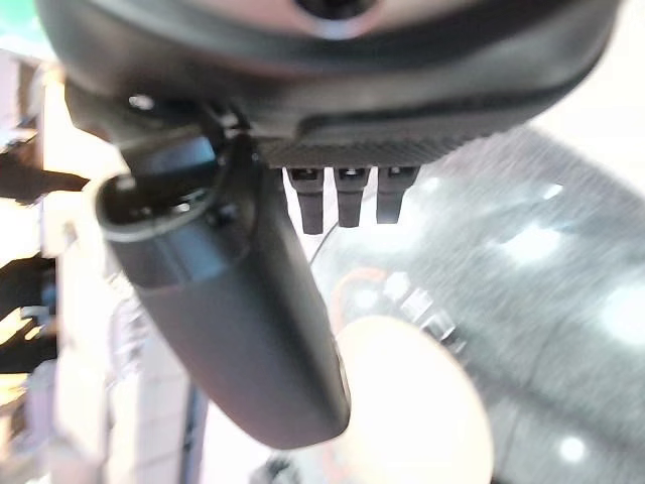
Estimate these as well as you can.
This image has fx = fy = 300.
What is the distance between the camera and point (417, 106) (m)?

Close to 0.053 m.

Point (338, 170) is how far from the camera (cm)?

Around 12.2 cm.

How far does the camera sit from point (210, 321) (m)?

Roughly 0.063 m from the viewpoint.

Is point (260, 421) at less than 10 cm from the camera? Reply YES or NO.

YES.

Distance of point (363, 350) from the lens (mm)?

The depth is 350 mm.

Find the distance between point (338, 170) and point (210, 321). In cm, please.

Just about 8.1 cm.

